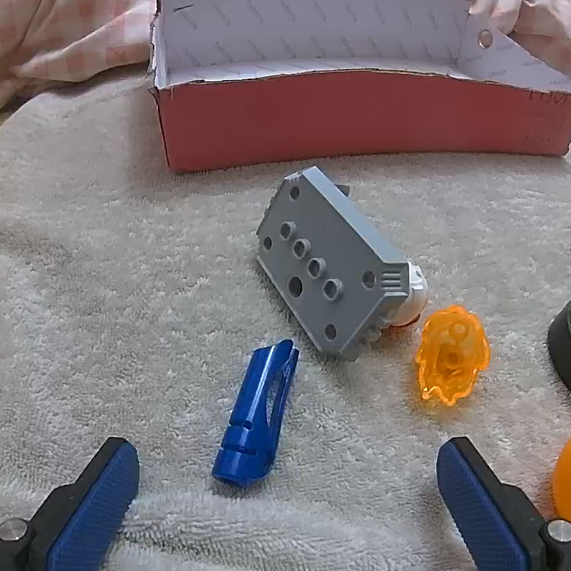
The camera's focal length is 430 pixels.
Operator: Moving from the grey block at (x=333, y=268) to the blue clip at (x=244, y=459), does the horizontal pixel coordinate increase?
Robot: No
Operator: If this photo were flipped vertically, top to bottom, would the blue clip be on the right or left side of the grey block at (x=333, y=268)?
Robot: Left
Operator: If the image were displayed upside down on a monitor, which of the grey block at (x=333, y=268) or the blue clip would a viewer see further up the screen?
Robot: The blue clip
